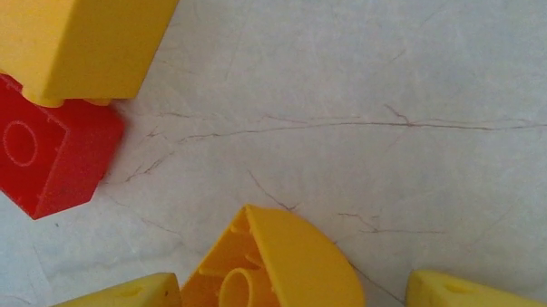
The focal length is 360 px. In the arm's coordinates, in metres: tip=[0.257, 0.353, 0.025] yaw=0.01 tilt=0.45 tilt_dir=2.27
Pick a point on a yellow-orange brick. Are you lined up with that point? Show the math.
Yellow-orange brick: at (282, 285)
Spot straight below the gripper: (291, 290)
Offset right in the image ≈ 0.005 m, ignoring height (the point only appears left of the landing spot because of the viewpoint)
Offset up in the image ≈ 0.012 m
Image right, in the arm's axes = (cos(yaw), sin(yaw)) = (cos(0.01), sin(0.01)) = (1.000, 0.010)
Image up, in the arm's axes = (-sin(yaw), cos(yaw)) = (-0.010, 1.000)
Move = offset right · image right + offset up · image up = 0.005 · (1.000, 0.010) + 0.012 · (-0.010, 1.000) = (0.005, 0.012) m
Goal = tip + move = (0.257, 0.353) + (0.005, 0.012) = (0.262, 0.365) m
Length of the move = √(0.005² + 0.012²) = 0.013 m
Lined up (within 0.02 m)? 0.013 < 0.02, so yes
